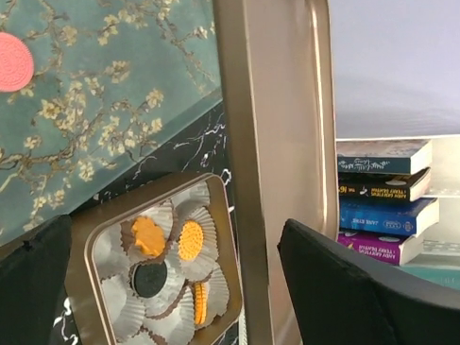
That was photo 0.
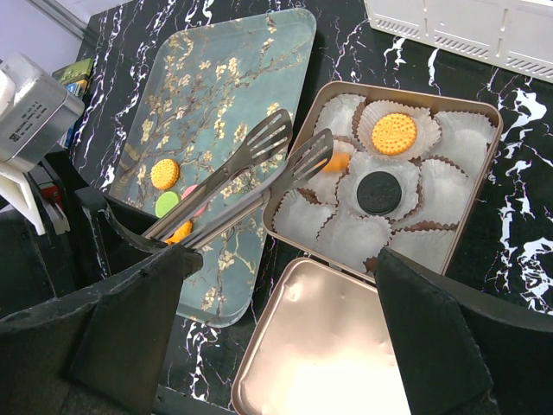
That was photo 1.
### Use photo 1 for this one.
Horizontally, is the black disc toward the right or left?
right

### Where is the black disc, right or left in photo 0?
left

